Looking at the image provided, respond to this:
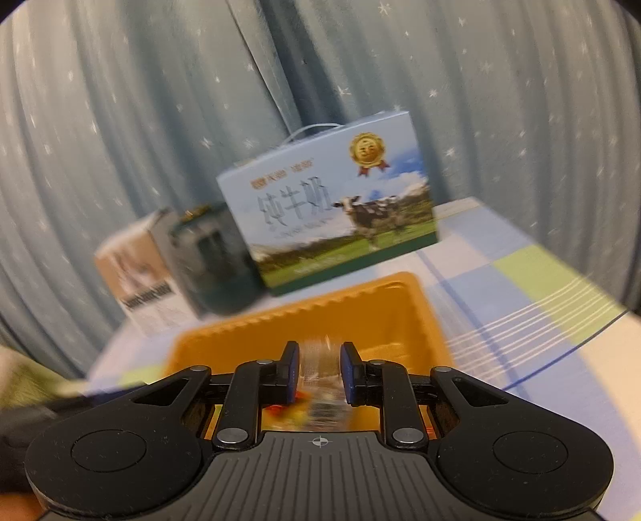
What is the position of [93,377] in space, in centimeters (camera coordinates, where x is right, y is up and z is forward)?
(-44.1, -19.4, 43.5)

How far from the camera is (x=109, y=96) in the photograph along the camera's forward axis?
1.457 ft

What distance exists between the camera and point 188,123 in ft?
1.835

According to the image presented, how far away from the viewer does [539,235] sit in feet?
2.240

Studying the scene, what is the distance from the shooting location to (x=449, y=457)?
1.87 inches

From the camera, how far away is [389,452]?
5.1 cm

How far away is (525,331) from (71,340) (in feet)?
4.129

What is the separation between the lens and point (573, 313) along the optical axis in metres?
0.228

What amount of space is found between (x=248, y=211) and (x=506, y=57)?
2.046 feet

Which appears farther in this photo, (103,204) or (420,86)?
(103,204)

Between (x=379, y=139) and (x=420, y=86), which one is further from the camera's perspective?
(x=420, y=86)

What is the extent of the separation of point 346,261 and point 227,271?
178mm

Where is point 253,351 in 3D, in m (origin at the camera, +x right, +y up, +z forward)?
(-0.072, -0.080, 0.312)

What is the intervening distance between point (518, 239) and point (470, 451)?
41.9 cm

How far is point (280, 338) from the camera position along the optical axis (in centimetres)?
30.3

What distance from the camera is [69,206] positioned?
0.567 metres

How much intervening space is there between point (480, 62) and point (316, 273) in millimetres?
558

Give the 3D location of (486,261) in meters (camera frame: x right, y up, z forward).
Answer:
(0.221, 0.022, 0.355)

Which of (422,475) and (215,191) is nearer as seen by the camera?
(422,475)

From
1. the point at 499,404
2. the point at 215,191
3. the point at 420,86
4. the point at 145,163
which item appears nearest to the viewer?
the point at 499,404

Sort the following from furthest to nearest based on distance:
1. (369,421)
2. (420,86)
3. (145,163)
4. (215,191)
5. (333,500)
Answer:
(215,191)
(145,163)
(420,86)
(369,421)
(333,500)

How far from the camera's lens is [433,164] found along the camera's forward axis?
1.822ft

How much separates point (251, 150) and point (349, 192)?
8.59 inches
